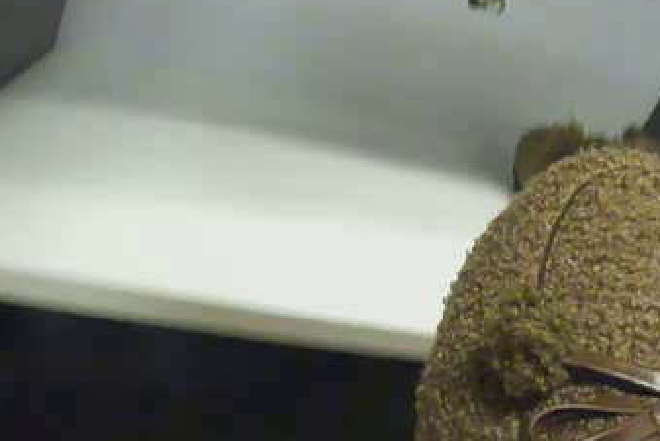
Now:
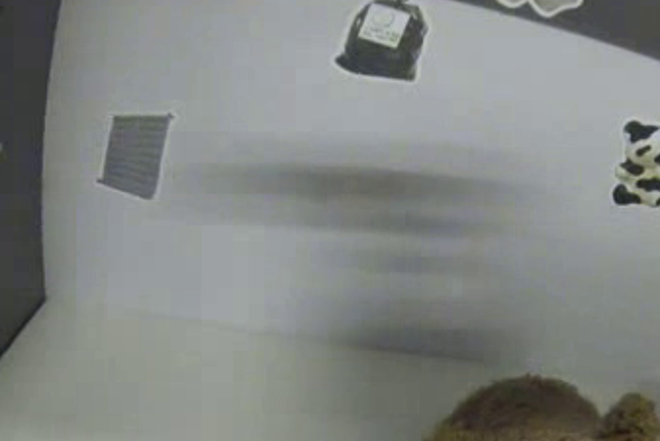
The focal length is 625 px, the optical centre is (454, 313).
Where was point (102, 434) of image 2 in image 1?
[108, 111]
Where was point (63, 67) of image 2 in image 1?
out of view
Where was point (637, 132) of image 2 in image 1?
out of view
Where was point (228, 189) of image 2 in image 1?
out of view
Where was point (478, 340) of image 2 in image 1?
[363, 96]
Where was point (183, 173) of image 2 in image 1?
out of view
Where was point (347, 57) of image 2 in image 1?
out of view
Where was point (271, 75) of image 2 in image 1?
out of view
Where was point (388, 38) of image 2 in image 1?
out of view
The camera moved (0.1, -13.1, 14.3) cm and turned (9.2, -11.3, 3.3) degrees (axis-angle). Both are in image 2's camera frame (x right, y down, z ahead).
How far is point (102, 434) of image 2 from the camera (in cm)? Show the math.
Match in image 1: (108, 111)
Lens distortion: too large to triangulate
Depth ≈ 23.1 cm
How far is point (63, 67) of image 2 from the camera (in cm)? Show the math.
Match in image 1: out of view, so can't triangulate
Depth ≈ 23.1 cm
